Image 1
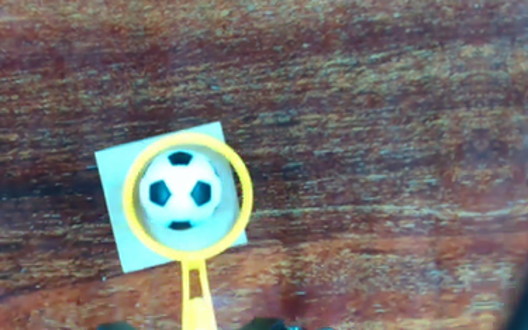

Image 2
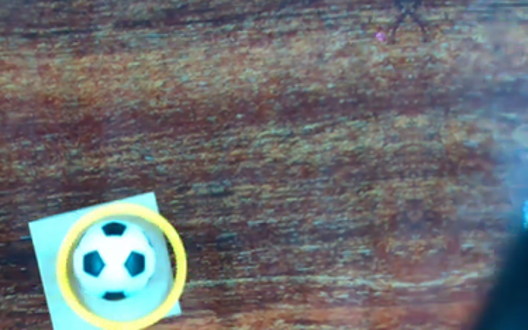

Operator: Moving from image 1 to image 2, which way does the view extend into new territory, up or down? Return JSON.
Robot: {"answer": "up"}
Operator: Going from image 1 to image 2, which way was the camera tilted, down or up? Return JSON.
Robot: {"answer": "up"}
